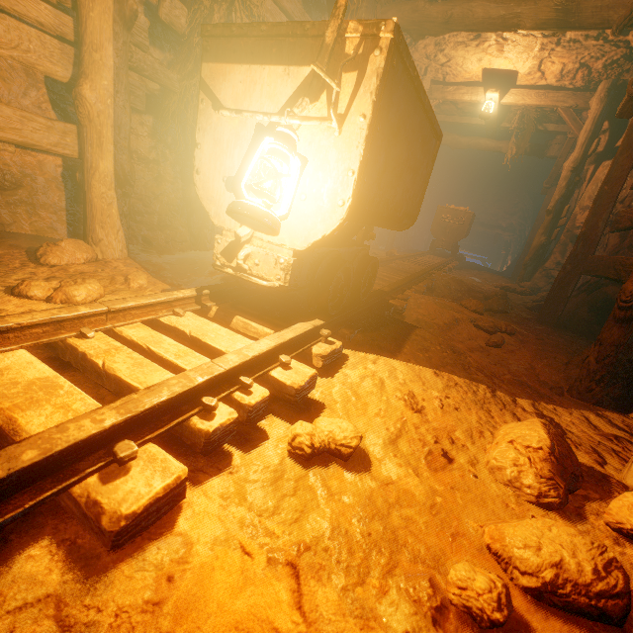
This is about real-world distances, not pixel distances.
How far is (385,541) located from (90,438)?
88 cm

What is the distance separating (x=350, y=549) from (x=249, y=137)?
177 centimetres

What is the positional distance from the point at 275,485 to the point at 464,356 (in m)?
1.86

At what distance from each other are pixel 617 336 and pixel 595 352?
0.57 feet

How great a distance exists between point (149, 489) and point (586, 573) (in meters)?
1.13

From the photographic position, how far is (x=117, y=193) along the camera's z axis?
279 cm

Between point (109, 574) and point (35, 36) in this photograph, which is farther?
point (35, 36)

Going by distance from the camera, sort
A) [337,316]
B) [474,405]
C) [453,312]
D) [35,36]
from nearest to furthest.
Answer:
1. [474,405]
2. [337,316]
3. [35,36]
4. [453,312]

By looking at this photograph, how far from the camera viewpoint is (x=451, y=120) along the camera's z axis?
958 centimetres

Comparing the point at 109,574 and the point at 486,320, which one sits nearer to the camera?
the point at 109,574

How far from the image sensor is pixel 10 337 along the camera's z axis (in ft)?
3.87

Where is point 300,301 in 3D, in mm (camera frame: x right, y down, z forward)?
(-124, -116, 2402)

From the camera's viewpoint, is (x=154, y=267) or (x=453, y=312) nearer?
(x=154, y=267)

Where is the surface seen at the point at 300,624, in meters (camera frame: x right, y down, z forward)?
(-0.03, 0.65, 0.67)

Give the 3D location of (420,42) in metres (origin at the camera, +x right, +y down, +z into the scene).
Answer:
(2.14, -5.63, 6.50)

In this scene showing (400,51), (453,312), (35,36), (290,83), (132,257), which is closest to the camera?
(400,51)

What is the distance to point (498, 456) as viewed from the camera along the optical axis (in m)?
1.27

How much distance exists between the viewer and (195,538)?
30.9 inches

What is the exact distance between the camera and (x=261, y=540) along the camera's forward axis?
2.75 ft

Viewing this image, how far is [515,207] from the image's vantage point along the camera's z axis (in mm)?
15812

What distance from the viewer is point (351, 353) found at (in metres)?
2.01

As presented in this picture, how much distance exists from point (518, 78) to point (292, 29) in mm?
8423

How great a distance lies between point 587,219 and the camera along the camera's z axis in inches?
160
